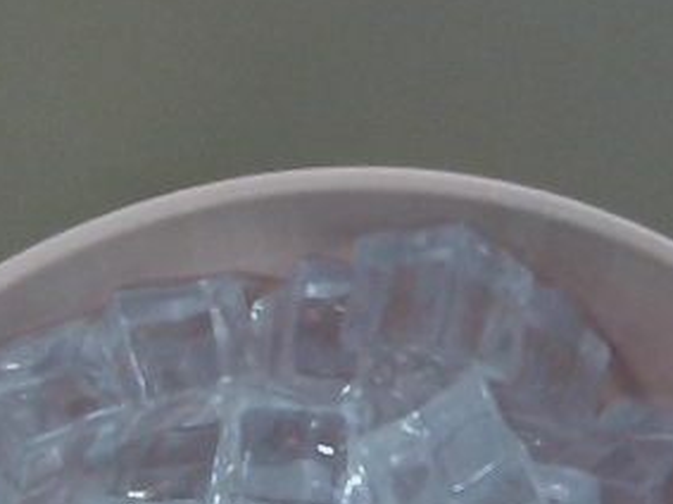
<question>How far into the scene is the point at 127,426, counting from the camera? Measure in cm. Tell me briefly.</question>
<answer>Roughly 18.4 centimeters.</answer>
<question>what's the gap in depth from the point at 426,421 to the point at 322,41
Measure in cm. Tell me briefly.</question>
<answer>Around 8.1 centimeters deeper.</answer>
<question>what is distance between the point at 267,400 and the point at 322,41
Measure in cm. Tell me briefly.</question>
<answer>Approximately 10.6 centimeters.</answer>
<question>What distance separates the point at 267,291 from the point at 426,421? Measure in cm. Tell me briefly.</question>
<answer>3.4 centimeters</answer>
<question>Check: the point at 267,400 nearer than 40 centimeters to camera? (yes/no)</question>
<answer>yes</answer>
